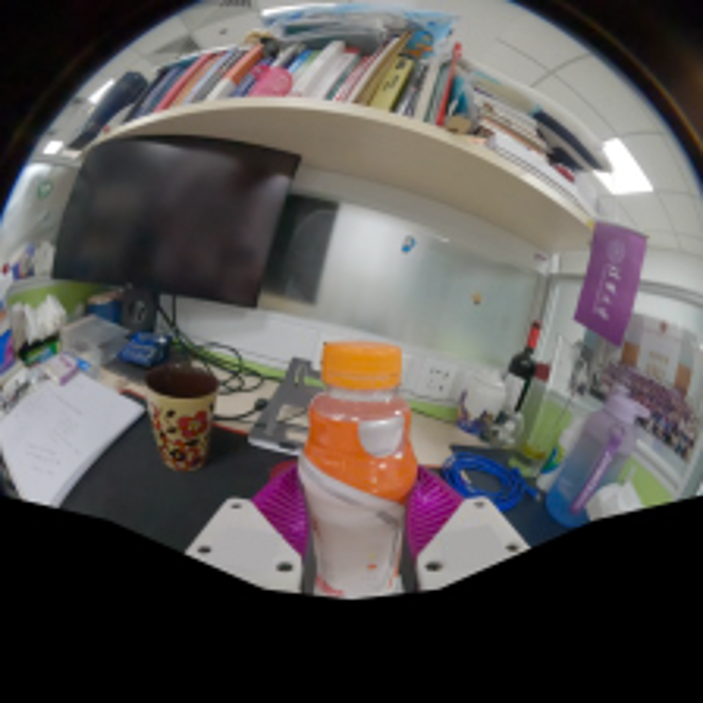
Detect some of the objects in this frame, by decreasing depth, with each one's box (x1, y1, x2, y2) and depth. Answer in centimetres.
- dark wine bottle: [505, 320, 543, 411], 53.5 cm
- blue cable coil: [439, 452, 540, 512], 37.4 cm
- floral paper cup: [148, 364, 220, 471], 21.5 cm

